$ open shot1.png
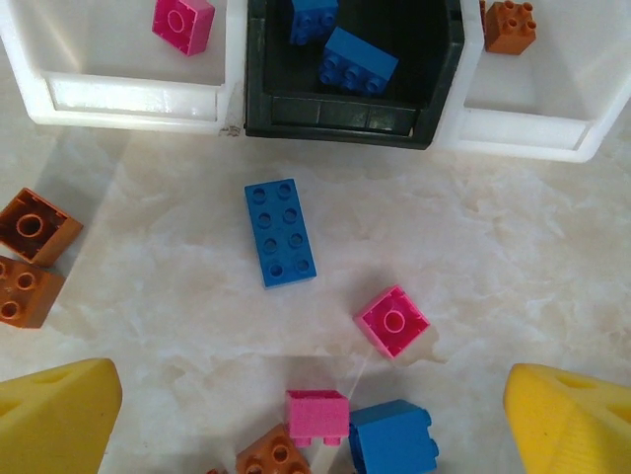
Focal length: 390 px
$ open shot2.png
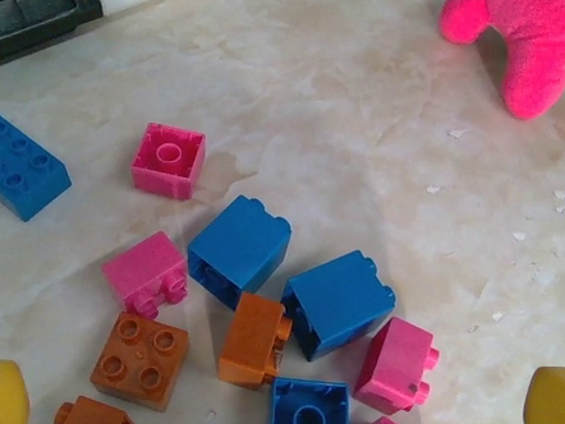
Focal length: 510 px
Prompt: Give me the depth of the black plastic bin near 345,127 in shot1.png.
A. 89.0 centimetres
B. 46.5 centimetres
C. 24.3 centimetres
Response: C.

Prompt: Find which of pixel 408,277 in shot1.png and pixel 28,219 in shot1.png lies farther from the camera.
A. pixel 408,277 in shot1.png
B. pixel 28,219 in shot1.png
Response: A.

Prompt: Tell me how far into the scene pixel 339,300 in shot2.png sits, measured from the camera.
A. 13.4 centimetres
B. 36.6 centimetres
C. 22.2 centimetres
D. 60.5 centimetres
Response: C.

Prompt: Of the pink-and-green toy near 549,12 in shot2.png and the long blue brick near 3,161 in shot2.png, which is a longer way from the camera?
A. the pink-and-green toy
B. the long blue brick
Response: A.

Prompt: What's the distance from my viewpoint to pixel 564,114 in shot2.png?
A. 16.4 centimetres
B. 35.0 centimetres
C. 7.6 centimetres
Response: B.

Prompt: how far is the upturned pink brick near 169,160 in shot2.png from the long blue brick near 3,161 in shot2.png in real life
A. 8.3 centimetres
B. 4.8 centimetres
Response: A.

